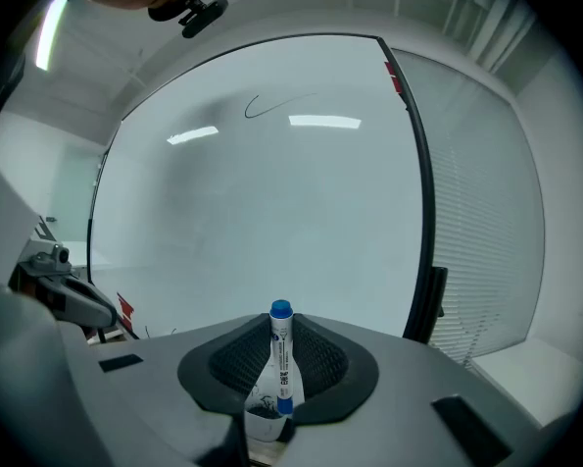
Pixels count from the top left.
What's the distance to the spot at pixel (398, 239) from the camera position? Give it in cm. roughly 16.0 centimeters
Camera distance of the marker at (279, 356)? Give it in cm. roughly 9.7 centimeters
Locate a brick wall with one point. I can't find the brick wall in this picture.
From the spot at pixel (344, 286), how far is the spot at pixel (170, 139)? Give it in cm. roughly 45.7 centimeters
